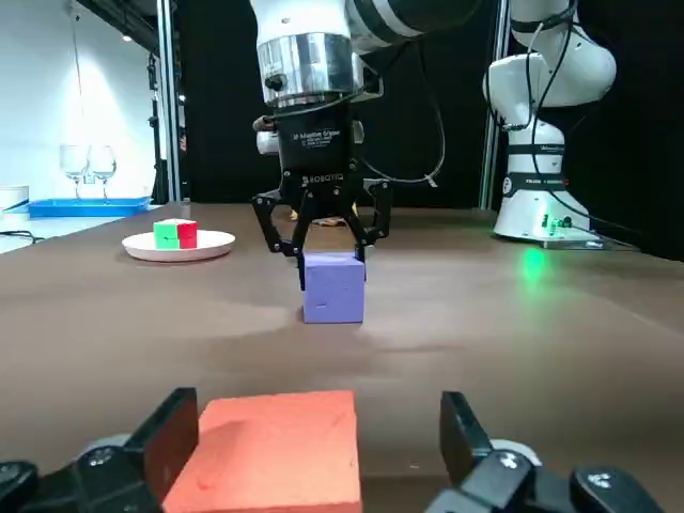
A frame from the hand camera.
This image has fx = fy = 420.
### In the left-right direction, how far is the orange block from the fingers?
left 0.6 inches

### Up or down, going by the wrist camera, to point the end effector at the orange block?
down

